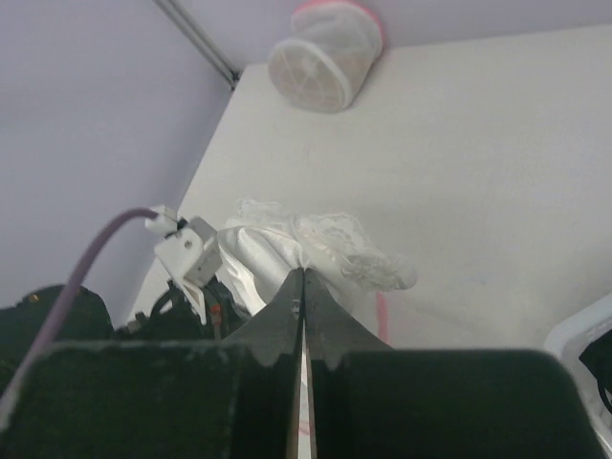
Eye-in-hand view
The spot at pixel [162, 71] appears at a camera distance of 80 cm.
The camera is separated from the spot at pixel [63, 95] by 66 cm.
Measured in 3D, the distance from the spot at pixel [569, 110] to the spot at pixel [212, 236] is 50 cm.
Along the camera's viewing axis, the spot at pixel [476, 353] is 3 cm out.
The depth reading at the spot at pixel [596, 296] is 40 cm.
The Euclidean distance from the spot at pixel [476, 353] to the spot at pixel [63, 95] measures 81 cm.
